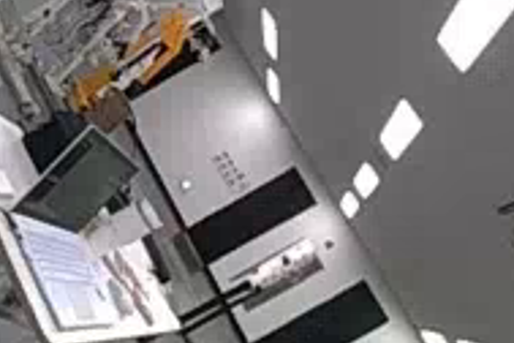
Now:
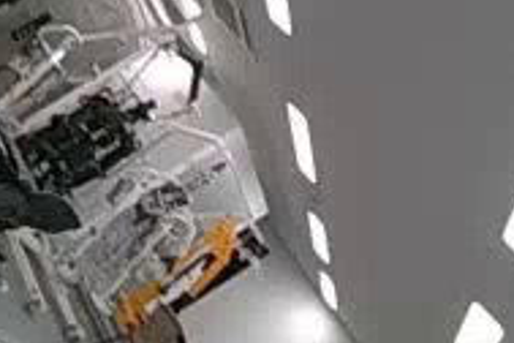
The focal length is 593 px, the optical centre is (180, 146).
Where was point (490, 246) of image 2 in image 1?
[424, 49]
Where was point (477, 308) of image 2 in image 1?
[403, 105]
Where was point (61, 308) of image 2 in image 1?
[15, 85]
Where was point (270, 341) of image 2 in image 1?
[215, 130]
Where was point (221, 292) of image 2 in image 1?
[171, 82]
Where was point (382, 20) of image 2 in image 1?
out of view
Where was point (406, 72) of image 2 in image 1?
out of view
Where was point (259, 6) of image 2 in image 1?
out of view
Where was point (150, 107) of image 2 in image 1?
out of view
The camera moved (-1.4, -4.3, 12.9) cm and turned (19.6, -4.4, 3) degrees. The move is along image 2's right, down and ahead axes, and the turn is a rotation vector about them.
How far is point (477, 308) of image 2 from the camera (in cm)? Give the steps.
Match in image 1: (403, 105)
Lens distortion: small
With the camera's turn undone = (403, 105) rotated by (-19.6, 4.4, -3) degrees = (468, 300)
Shift in x = 468 − 477 = -9 px, too small to triangulate
Depth by eye ≈ 434.8 cm
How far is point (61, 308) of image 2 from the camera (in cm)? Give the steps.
Match in image 1: (15, 85)
Lens distortion: small
With the camera's turn undone = (15, 85) rotated by (-19.6, 4.4, -3) degrees = (62, 298)
Shift in y = 298 − 308 = -10 px
Pixels from centre = 298 − 146 = 152 px
Depth = (focal length × move down − pixels from centre × move ahead) ÷ shift = (593 × (-4.3) − 152 × 12.9) ÷ (-10) = (-2549.9 − 1960.8) ÷ (-10) = -4510.7 ÷ (-10) = 451.1 cm
